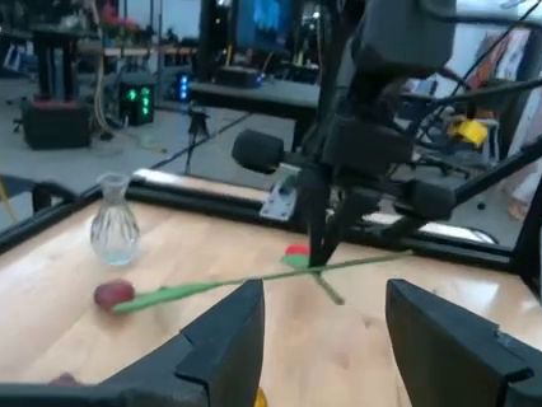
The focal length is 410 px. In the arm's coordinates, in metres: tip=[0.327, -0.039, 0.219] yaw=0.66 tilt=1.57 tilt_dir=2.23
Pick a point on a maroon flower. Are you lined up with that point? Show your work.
Maroon flower: at (112, 295)
Spot straight below the gripper: below the image
Offset right in the image ~ -0.170 m
Offset up in the image ~ 0.290 m
Image right, in the arm's axes = (cos(yaw), sin(yaw)) = (cos(0.66), sin(0.66)) = (0.790, 0.613)
Image up, in the arm's axes = (-sin(yaw), cos(yaw)) = (-0.613, 0.790)
Move = offset right * image right + offset up * image up = -0.170 * (0.790, 0.613) + 0.290 * (-0.613, 0.790) = (-0.312, 0.125) m
Goal = tip + move = (0.327, -0.039) + (-0.312, 0.125) = (0.015, 0.086) m
Length of the move = sqrt((-0.312)**2 + 0.125**2) = 0.336 m
Lined up (within 0.02 m)? 0.336 >= 0.02, so no
